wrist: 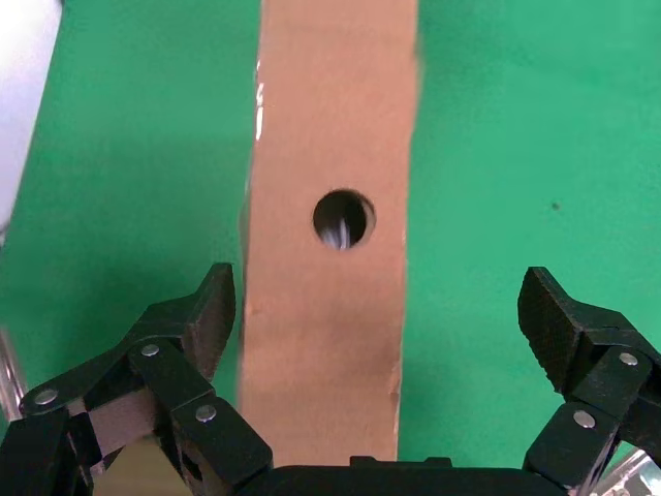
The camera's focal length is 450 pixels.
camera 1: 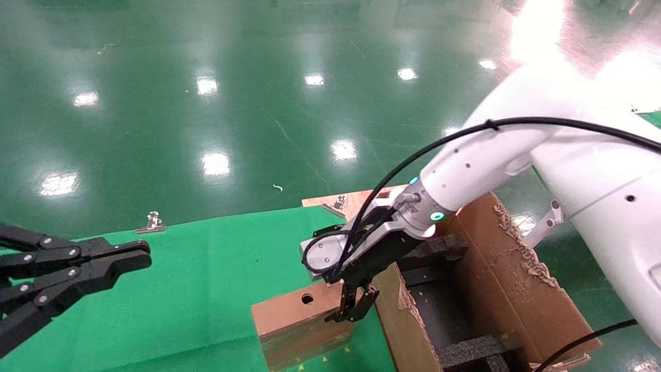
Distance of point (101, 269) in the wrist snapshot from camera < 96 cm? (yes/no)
Yes
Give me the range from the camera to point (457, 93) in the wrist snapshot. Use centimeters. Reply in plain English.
42.2 cm or so.
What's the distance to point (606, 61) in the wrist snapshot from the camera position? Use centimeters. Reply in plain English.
It's about 42.5 cm away.
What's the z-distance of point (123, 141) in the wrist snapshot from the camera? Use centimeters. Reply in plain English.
I'd say 39.3 cm.
